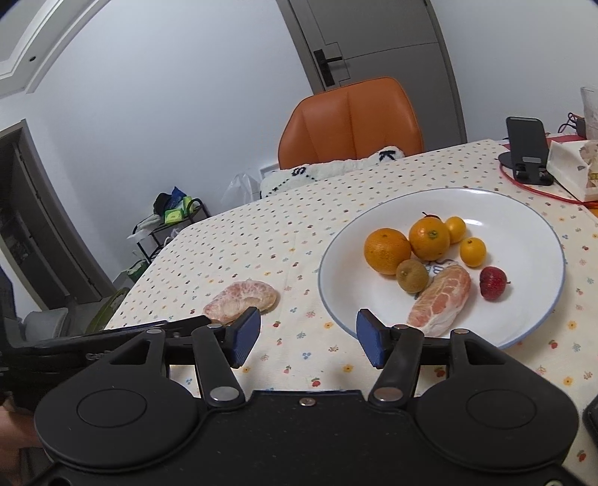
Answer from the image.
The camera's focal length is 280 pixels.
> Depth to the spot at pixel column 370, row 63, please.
Looking through the camera, the spot at pixel column 370, row 63 is about 54 in away.
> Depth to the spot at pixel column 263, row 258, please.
Looking through the camera, the spot at pixel column 263, row 258 is about 15 in away.
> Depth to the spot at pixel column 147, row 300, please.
Looking through the camera, the spot at pixel column 147, row 300 is about 15 in away.
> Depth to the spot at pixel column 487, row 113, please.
Looking through the camera, the spot at pixel column 487, row 113 is about 44 in away.
